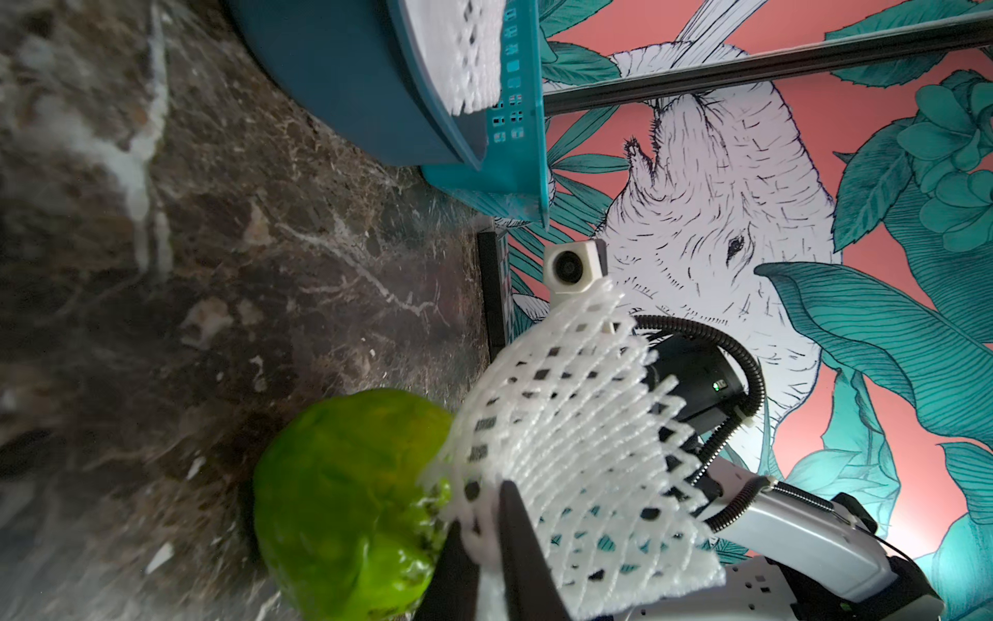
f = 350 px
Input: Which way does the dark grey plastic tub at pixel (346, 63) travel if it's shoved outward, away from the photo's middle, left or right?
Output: left
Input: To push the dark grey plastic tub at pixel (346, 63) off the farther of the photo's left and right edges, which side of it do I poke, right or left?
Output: left
